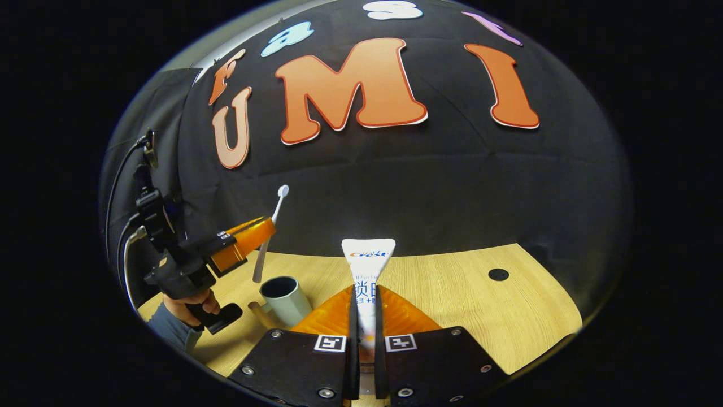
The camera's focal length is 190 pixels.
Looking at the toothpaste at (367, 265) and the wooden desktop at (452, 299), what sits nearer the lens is the toothpaste.
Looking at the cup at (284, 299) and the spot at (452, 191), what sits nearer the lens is the cup at (284, 299).
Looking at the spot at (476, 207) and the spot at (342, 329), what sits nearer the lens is the spot at (342, 329).
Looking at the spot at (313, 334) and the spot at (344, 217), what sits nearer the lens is the spot at (313, 334).
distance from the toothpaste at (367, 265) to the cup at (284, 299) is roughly 18.8 centimeters
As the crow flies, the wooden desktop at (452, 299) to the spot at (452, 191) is 26.5 centimeters.
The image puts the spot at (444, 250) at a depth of 44.7 centimeters.
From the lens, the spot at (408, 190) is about 40.0 centimeters away.
